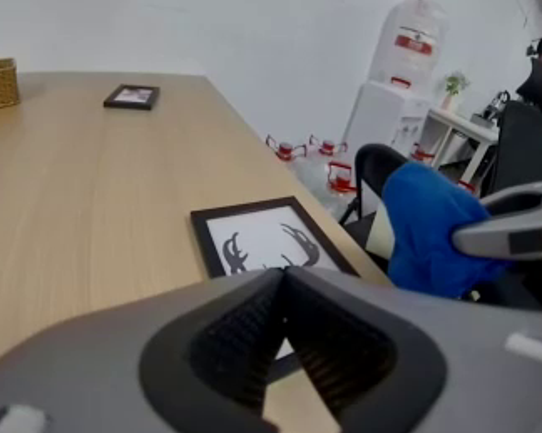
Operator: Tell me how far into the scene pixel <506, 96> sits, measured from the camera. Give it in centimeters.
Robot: Around 223.9cm.
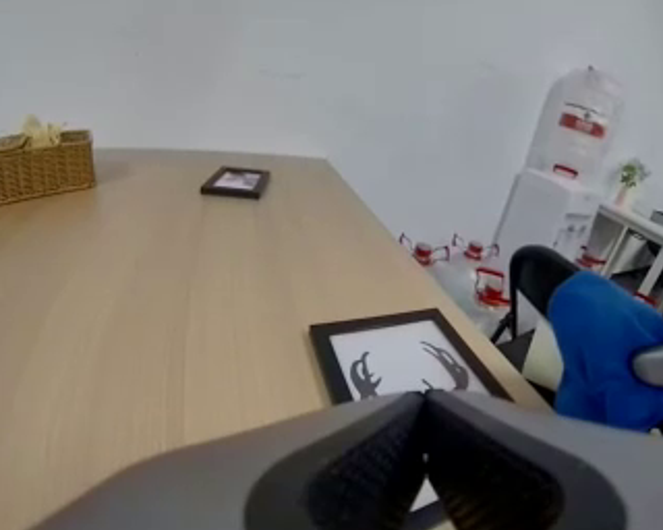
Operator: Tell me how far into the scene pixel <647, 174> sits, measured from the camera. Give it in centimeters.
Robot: Around 118.3cm.
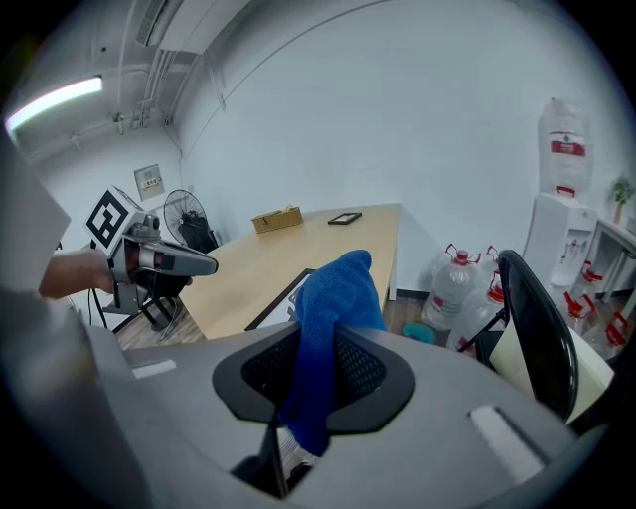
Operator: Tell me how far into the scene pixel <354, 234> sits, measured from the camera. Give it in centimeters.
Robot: Around 55.1cm.
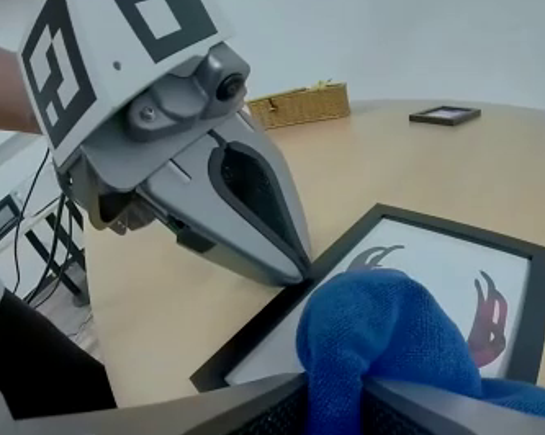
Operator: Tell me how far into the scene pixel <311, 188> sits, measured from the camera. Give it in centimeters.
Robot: Around 32.0cm.
